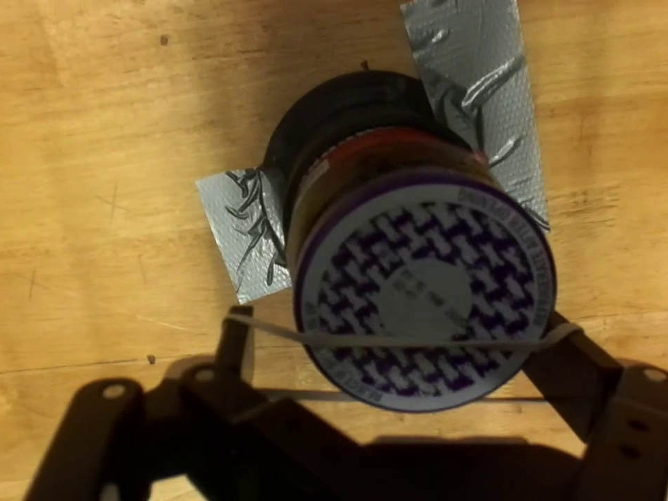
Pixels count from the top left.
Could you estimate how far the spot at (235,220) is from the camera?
Estimated at 10.4 in.
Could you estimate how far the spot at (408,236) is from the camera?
Estimated at 5.1 in.
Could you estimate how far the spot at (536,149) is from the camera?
Estimated at 10.2 in.
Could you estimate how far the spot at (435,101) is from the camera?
Estimated at 9.7 in.
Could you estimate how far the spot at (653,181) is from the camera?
Estimated at 10.6 in.
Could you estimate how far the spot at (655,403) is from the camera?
Estimated at 4.4 in.
